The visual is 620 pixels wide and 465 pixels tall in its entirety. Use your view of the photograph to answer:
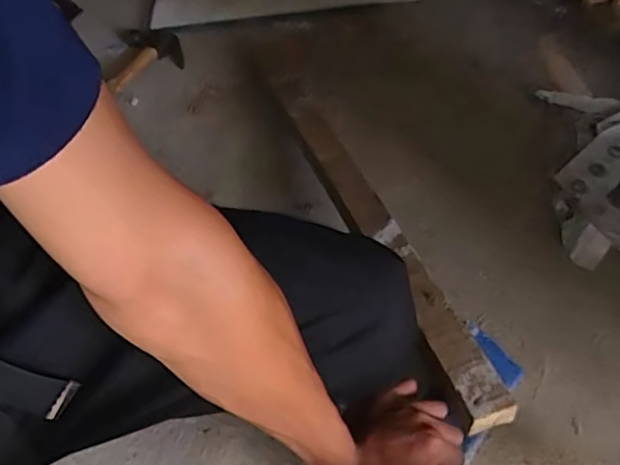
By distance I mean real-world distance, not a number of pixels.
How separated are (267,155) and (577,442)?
53.3 cm

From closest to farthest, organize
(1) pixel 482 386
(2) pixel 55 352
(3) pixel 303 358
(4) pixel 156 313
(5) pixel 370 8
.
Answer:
(4) pixel 156 313
(3) pixel 303 358
(2) pixel 55 352
(1) pixel 482 386
(5) pixel 370 8

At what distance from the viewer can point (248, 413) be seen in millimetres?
343

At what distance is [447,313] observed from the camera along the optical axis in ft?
1.74

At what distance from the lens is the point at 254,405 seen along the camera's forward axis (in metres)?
0.34

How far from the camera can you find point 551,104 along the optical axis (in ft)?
2.65

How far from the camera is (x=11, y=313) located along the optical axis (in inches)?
15.44

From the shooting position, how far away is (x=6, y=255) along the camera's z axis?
1.260ft

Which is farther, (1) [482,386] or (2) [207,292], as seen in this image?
(1) [482,386]

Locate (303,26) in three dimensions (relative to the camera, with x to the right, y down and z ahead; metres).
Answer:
(-0.011, -0.355, 0.950)

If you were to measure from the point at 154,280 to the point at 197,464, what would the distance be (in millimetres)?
412

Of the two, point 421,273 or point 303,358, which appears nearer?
point 303,358

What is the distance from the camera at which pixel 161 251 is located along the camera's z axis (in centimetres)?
25.7

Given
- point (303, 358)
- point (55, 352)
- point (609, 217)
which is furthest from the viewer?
point (609, 217)

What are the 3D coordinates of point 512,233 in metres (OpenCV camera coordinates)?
(0.258, 0.002, 0.691)

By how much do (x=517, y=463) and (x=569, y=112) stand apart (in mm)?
511

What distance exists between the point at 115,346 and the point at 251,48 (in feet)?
2.21

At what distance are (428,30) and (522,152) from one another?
0.983 ft

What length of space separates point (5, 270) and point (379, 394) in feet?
0.99

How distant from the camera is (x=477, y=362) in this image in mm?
489

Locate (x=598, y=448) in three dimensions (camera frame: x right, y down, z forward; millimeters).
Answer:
(294, 220, 550)

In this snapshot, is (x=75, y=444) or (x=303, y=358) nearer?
(x=303, y=358)

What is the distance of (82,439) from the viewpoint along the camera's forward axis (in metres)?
0.41
